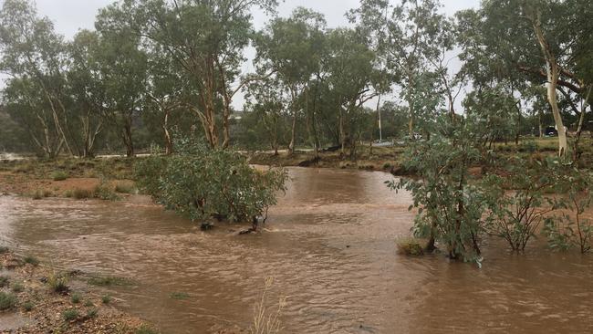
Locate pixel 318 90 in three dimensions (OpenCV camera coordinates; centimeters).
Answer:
(232, -791, 4588)

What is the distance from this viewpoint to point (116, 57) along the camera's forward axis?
36.9 m

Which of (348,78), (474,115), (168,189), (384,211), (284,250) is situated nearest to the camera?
(474,115)

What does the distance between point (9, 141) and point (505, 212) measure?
85.4m

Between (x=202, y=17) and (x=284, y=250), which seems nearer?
(x=284, y=250)

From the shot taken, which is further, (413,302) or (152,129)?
(152,129)

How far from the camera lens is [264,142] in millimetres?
75625

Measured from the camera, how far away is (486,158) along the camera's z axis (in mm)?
7875

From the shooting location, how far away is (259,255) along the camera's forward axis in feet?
29.3

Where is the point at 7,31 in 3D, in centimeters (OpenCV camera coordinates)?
(-2468, -1158, 3778)

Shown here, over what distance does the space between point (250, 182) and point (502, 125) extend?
248 inches

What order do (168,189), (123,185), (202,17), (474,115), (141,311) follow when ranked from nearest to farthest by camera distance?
(141,311) < (474,115) < (168,189) < (123,185) < (202,17)

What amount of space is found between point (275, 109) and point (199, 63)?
70.0 feet

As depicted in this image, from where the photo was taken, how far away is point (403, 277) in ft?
23.8

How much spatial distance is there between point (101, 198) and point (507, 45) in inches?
799

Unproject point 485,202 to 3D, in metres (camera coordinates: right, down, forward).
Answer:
(3.36, 0.62, 7.84)

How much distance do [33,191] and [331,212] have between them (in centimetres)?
1303

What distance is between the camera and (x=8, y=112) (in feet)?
182

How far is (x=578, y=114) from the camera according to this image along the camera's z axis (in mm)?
30578

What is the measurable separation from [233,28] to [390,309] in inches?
887

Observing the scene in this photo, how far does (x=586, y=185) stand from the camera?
812cm

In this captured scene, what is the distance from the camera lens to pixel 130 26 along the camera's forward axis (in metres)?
26.9

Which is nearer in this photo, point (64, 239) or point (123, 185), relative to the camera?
point (64, 239)
